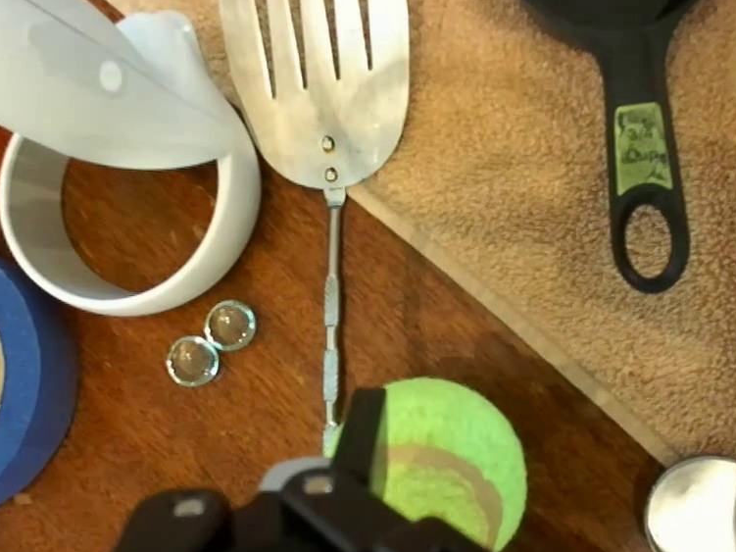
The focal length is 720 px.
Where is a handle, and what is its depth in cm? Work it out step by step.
Pixel: (646, 184)
Endpoints: (625, 39), (657, 292)
Size in the image = sqrt((657 - 625)^2 + (292 - 39)^2) = 255 px
Physical size ≈ 7.8 cm
Distance from the camera = focal length * physical size / size in the image = 720 * 7.8 / 255 = 22.0 cm
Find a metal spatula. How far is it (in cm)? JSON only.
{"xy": [323, 116], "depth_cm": 26.1}
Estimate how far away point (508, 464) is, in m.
0.21
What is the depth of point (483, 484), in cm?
20.2
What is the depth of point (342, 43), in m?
0.25
